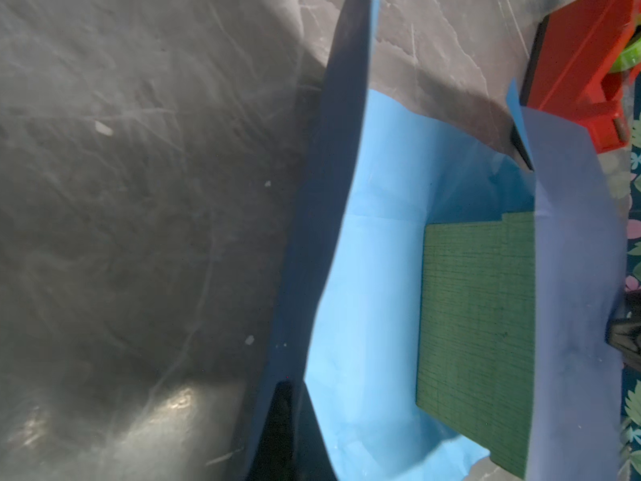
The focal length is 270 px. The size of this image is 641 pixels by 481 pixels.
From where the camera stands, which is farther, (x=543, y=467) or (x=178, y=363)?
(x=543, y=467)

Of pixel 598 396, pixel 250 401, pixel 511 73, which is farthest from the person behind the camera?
pixel 511 73

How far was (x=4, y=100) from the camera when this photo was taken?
3.06 inches

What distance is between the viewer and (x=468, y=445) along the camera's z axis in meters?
0.250

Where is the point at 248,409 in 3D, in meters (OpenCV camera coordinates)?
(-0.036, 0.078, 0.129)

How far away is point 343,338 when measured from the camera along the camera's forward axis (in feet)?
0.535

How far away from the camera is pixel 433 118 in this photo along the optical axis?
0.681 feet

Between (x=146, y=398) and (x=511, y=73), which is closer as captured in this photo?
(x=146, y=398)

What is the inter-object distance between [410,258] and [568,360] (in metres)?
0.093

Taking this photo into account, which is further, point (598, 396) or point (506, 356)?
point (598, 396)

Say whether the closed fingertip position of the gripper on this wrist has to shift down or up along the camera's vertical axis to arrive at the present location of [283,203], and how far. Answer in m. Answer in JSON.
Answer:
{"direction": "up", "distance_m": 0.069}

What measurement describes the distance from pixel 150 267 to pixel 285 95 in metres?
0.102

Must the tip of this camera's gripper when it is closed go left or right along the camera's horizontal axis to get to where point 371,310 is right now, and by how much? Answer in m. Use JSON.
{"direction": "right", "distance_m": 0.042}

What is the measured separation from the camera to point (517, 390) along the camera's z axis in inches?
5.85

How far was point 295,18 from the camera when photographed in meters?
0.141

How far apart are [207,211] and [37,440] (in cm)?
9.7

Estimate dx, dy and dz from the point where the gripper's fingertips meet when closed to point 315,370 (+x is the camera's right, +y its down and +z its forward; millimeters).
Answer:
(7, 17, 58)

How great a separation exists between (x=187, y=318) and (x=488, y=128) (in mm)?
287

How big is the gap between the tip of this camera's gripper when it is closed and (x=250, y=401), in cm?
5.0

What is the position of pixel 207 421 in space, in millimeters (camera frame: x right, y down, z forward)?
(-52, 77, 117)

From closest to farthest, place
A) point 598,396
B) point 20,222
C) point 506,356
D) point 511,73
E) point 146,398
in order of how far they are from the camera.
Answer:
point 20,222
point 146,398
point 506,356
point 598,396
point 511,73

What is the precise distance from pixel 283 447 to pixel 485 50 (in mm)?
320

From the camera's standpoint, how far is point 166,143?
0.349 ft

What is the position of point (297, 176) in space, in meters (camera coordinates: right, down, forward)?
(-0.013, -0.032, 0.144)

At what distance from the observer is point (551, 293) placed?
14.4 centimetres

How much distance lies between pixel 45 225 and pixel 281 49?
126 mm

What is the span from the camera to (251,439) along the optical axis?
0.130 metres
